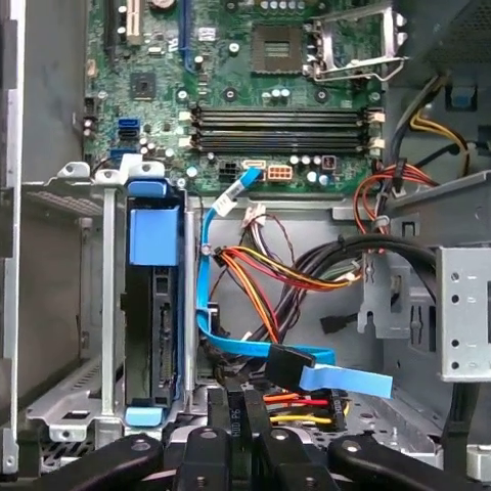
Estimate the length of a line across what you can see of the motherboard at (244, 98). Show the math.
Actual size ≈ 24.2 cm
Endpoints: (85, 98), (381, 98)
Apparent size = 381 − 85 = 296 px
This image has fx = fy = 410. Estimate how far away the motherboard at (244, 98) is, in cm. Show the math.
Depth = focal length × actual size / apparent size = 410 × 24.2 / 296 = 33.5 cm
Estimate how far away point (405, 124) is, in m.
0.318
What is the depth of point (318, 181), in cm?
33.0
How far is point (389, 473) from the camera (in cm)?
9.4
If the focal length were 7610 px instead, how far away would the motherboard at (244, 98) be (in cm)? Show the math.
Depth = focal length × actual size / apparent size = 7610 × 24.2 / 296 = 622.2 cm
